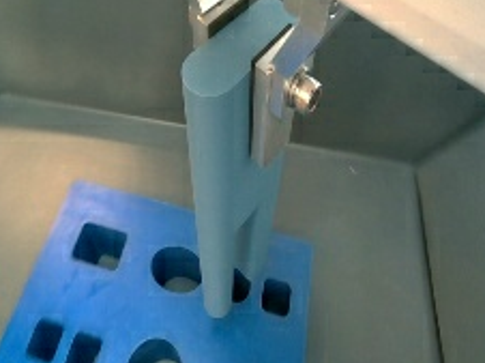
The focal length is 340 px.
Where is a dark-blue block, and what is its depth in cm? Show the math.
Position in the image: (99, 306)
Opposite edges: (9, 324), (304, 345)
Size in pixels = √((304 − 9)² + (345 − 324)²) = 296 px
Real size ≈ 23.0 cm
Depth = focal length × real size / size in pixels = 340 × 23.0 / 296 = 26.4 cm
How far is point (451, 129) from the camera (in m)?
0.359
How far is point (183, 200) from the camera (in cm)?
37.1
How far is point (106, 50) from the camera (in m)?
0.381
